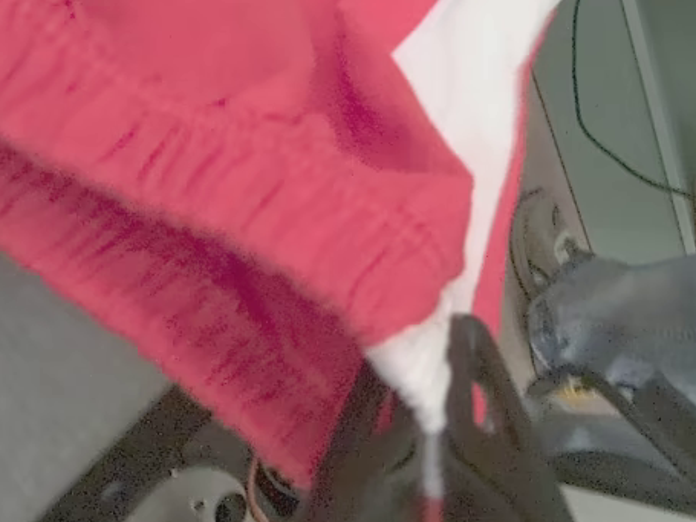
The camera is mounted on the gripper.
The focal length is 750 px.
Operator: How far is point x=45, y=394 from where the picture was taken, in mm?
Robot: 214 mm
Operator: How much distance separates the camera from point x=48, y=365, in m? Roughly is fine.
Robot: 0.21 m
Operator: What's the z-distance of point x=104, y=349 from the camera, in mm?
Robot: 226 mm
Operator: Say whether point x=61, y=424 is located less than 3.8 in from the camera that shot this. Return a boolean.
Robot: False
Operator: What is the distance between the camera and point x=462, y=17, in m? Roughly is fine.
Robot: 0.17 m
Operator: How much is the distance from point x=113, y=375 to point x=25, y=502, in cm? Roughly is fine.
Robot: 4 cm
